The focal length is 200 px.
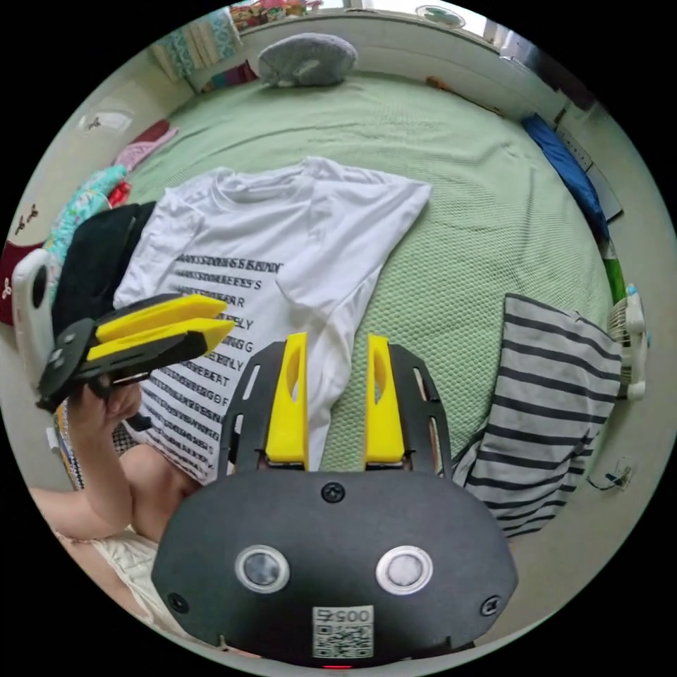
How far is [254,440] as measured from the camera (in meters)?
0.062

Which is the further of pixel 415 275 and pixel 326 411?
pixel 415 275

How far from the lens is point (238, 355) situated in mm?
242

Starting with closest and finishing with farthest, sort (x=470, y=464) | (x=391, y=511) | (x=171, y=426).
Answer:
(x=391, y=511)
(x=470, y=464)
(x=171, y=426)

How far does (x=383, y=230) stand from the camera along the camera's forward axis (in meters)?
0.229

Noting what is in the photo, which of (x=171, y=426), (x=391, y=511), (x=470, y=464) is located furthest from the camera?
(x=171, y=426)

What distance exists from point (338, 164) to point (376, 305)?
269 millimetres

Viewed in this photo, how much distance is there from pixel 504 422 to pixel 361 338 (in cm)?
21.6

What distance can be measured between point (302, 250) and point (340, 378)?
17.7 cm

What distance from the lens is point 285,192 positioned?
25.9 centimetres

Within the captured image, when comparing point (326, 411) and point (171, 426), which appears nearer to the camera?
point (326, 411)

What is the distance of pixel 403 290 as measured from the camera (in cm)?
23.6

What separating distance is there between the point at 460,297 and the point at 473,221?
0.153 m

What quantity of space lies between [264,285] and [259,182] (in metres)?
0.205

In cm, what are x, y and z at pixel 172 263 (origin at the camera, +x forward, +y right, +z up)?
(26.6, -31.1, 14.6)

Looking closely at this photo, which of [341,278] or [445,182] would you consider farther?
[445,182]

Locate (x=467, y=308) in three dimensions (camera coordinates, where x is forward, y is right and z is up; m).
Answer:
(0.229, 0.169, 0.046)

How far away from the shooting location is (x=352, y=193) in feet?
0.806

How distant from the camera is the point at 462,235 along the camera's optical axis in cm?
24.2

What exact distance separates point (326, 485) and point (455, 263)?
29.3 centimetres

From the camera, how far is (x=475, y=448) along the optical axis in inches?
8.06

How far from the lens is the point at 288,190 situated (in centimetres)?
25.8

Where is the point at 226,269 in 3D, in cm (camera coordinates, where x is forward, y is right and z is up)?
(25.7, -17.4, 11.0)
